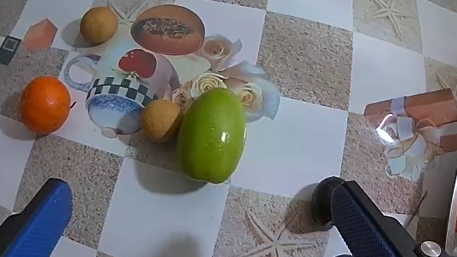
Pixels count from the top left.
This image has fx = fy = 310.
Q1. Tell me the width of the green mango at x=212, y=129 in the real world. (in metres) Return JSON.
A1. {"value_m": 0.034}

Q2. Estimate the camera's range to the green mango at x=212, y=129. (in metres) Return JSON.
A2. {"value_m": 0.156}

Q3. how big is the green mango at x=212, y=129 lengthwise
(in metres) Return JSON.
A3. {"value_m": 0.051}

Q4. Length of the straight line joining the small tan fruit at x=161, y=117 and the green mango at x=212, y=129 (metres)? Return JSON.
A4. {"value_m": 0.032}

